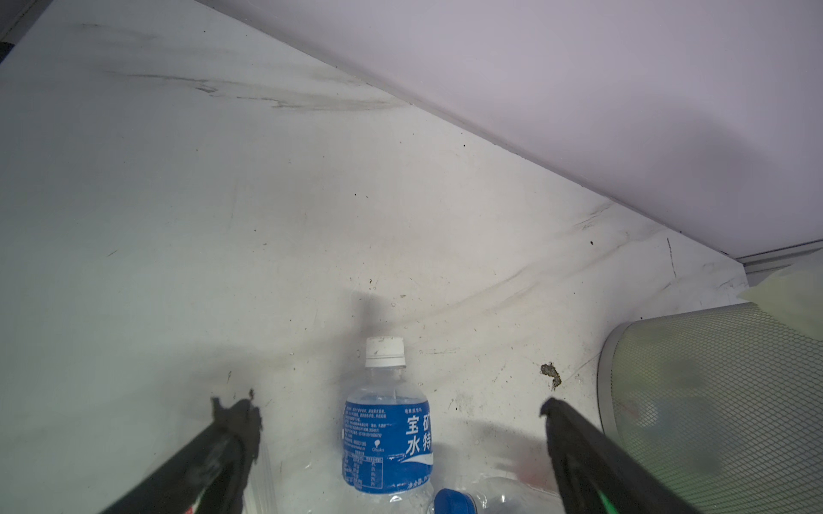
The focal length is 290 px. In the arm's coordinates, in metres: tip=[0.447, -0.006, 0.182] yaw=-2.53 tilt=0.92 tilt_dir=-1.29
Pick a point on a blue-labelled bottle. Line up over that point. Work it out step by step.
Blue-labelled bottle: pixel (385, 436)
Going straight down, the gripper lands at: (327, 393)
Gap right in the picture ≈ 0.030 m
Gap up in the picture ≈ -0.022 m
Picture right, in the arm's axes = (cos(yaw), sin(yaw)) = (cos(-2.53), sin(-2.53)) = (-0.819, -0.574)
Picture up, in the arm's axes = (-sin(yaw), cos(yaw)) = (0.574, -0.819)
Move = gap right × picture right + gap up × picture up = 0.030 × (-0.819, -0.574) + (-0.022) × (0.574, -0.819) = (-0.037, 0.001) m
Target = tip + move = (0.447, -0.006) + (-0.037, 0.001) = (0.410, -0.005) m
Distance to move = √((-0.037)² + 0.001²) = 0.037 m
Lined up already (within 0.02 m)? 0.037 ≥ 0.02, so no
